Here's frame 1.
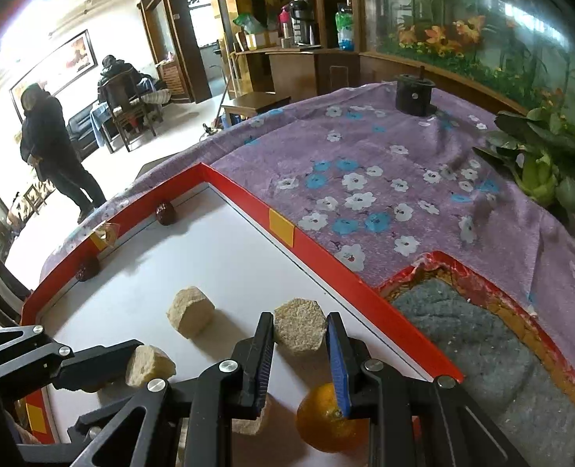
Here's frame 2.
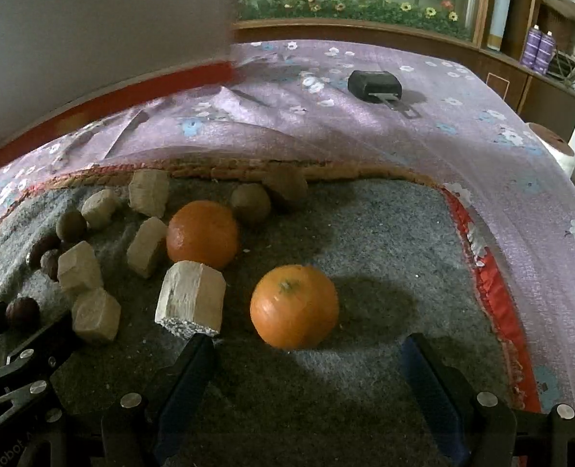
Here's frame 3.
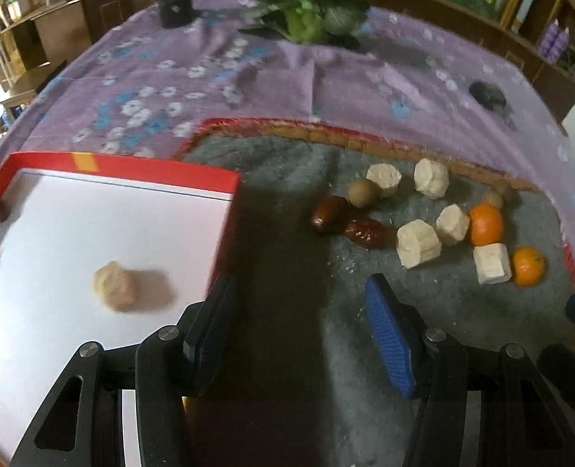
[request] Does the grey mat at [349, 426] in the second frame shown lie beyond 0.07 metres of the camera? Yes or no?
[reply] yes
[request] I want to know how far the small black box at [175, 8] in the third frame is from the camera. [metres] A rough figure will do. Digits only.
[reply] 0.32
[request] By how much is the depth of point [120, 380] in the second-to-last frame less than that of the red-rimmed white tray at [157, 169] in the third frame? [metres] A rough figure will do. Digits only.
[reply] 0.07
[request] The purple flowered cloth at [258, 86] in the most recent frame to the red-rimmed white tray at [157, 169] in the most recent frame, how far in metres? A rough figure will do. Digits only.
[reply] 0.15
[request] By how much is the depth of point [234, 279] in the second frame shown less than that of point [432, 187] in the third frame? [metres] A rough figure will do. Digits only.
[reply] 0.05
